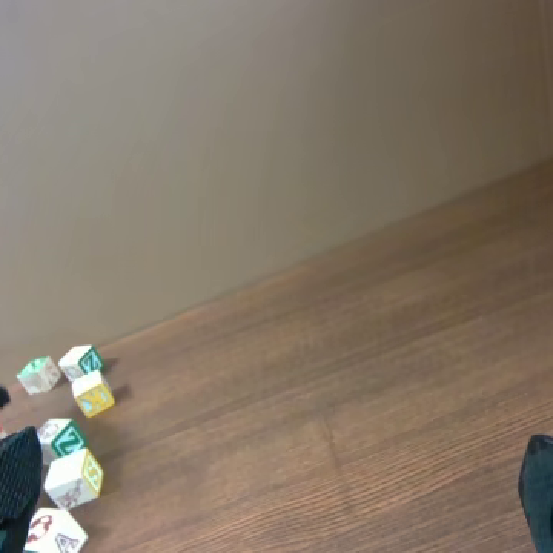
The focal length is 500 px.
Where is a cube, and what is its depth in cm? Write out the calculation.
Position in the image: (76, 475)
Edge pixels: (64, 457), (83, 502)
Span in the image = sqrt((83 - 64)^2 + (502 - 457)^2) = 49 px
Actual span ≈ 3.7 cm
Distance from the camera = focal length * actual span / span in the image = 500 * 3.7 / 49 = 37.8 cm
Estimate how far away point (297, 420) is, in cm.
38.0
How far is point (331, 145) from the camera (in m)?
0.597
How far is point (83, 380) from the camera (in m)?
0.498
